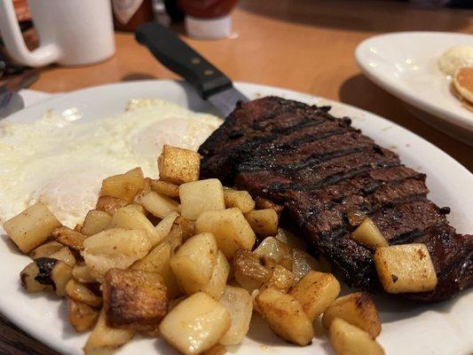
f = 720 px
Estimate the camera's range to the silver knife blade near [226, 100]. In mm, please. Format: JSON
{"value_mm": 498}
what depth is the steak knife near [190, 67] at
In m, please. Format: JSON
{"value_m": 0.522}
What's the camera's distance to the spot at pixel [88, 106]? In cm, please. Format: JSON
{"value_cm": 49.2}
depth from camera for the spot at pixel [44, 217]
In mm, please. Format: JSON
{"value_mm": 370}
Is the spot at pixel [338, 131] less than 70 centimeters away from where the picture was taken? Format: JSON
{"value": true}
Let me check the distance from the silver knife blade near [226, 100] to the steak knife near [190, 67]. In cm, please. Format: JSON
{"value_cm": 4.5}
